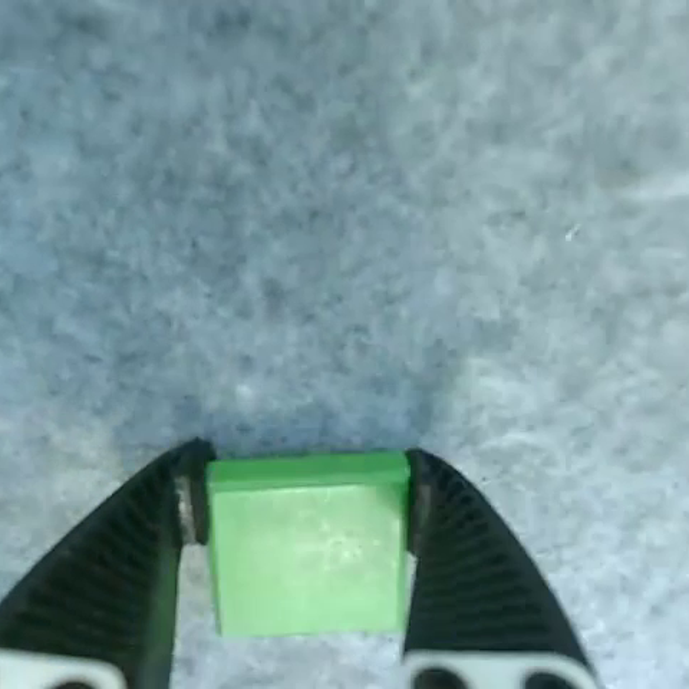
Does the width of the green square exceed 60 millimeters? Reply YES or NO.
NO
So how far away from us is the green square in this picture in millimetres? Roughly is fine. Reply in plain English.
109 millimeters.
